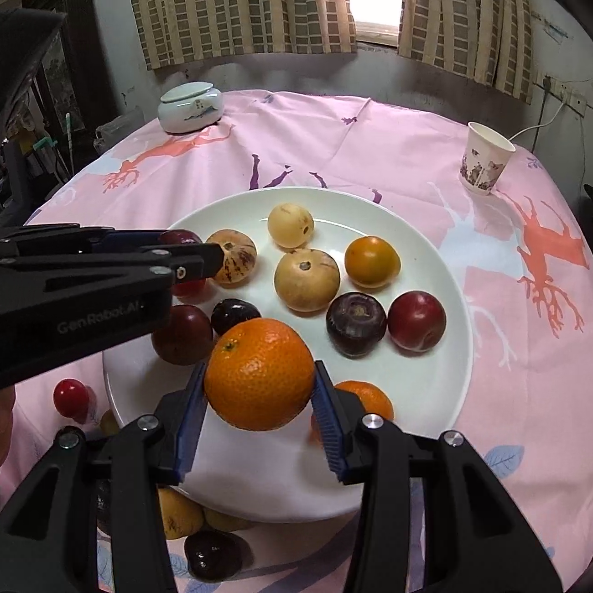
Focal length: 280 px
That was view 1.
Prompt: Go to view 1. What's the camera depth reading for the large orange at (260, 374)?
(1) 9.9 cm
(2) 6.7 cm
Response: (1) 9.9 cm

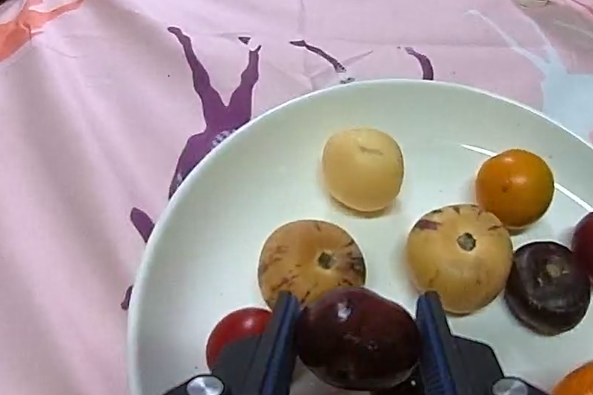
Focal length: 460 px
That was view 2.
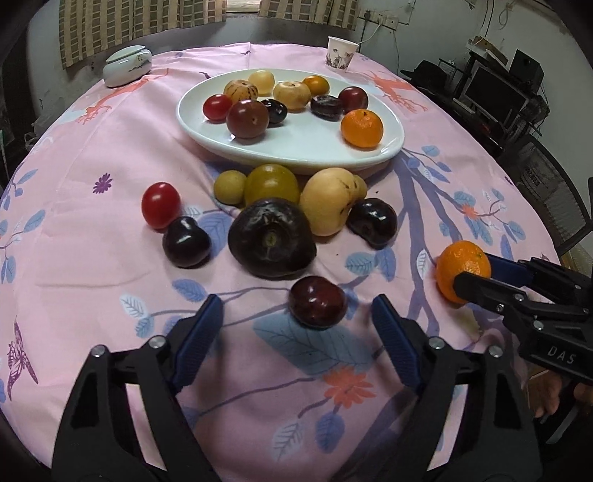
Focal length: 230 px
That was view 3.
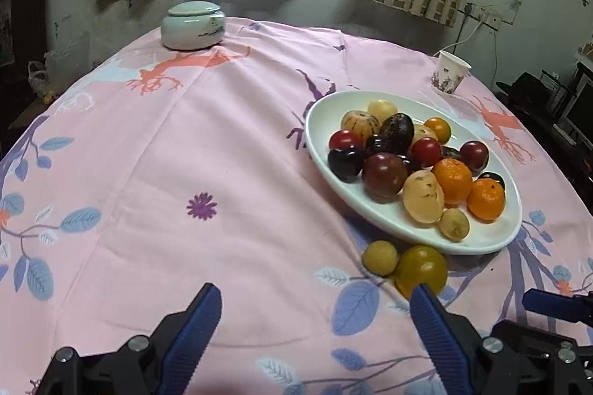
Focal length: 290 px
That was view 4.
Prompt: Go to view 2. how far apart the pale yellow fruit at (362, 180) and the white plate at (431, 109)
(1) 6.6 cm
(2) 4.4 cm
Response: (1) 6.6 cm

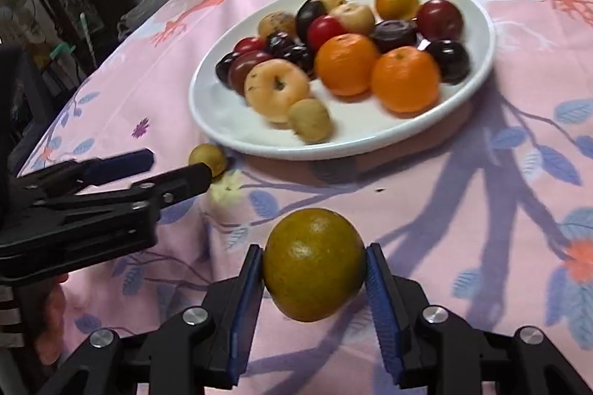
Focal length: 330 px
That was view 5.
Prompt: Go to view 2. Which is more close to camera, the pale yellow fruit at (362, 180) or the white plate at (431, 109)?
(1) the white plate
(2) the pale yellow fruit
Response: (2) the pale yellow fruit

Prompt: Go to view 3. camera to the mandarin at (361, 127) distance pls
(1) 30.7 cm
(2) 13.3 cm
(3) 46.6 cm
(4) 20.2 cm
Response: (4) 20.2 cm

